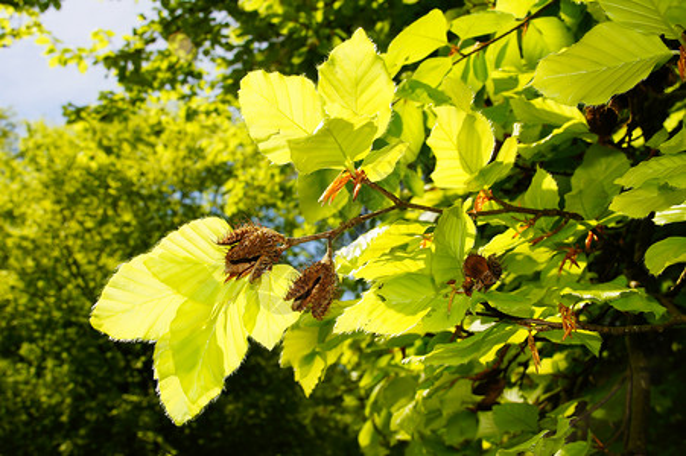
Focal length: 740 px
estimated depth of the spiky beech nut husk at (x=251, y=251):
26.7 cm
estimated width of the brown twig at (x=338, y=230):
0.3 cm
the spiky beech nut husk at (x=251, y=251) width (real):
1.9 cm
